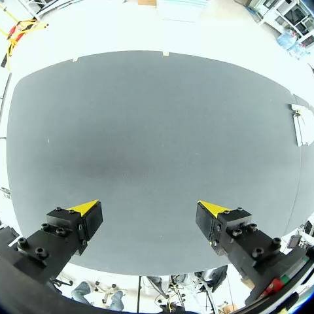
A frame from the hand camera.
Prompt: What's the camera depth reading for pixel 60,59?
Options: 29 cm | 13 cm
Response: 29 cm

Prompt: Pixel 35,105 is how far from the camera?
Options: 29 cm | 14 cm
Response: 29 cm

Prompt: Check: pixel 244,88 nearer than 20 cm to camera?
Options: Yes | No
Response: No

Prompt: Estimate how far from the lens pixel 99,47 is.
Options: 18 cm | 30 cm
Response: 30 cm

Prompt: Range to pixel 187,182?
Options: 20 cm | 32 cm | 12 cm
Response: 32 cm

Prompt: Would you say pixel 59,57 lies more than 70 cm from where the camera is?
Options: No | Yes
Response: No

